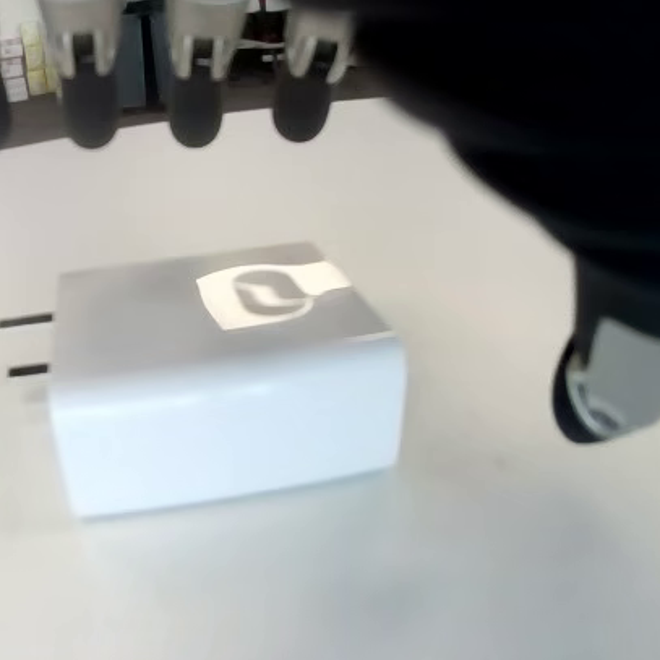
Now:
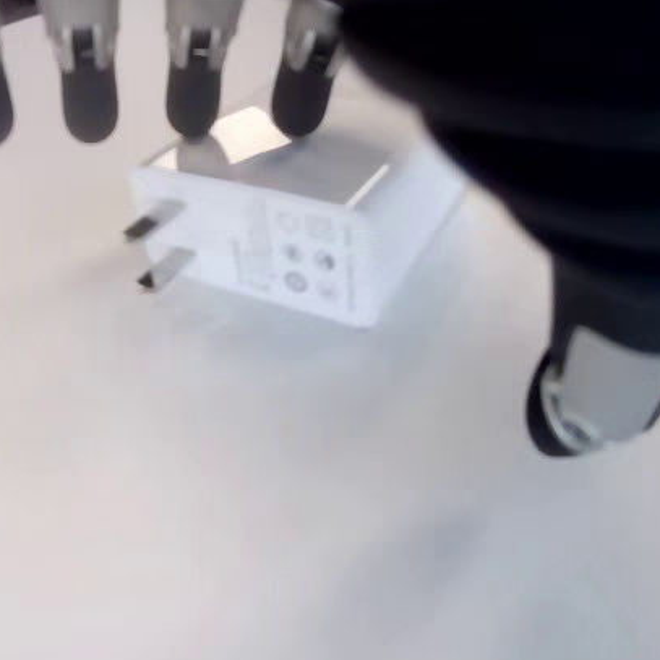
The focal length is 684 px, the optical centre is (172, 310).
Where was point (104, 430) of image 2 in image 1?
out of view
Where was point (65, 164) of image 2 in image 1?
out of view
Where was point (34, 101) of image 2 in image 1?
out of view
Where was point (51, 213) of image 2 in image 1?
out of view
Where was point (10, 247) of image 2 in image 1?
out of view
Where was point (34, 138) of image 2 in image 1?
out of view
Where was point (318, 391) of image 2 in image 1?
out of view
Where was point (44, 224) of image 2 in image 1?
out of view
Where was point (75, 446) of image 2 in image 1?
out of view
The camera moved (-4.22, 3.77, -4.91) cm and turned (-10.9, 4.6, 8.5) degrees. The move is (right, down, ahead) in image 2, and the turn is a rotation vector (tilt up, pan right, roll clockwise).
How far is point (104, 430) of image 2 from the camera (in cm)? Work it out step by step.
In image 1: out of view, so can't triangulate
Depth ~ 13.7 cm
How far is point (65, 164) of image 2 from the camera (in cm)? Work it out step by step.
In image 1: out of view, so can't triangulate
Depth ~ 24.0 cm
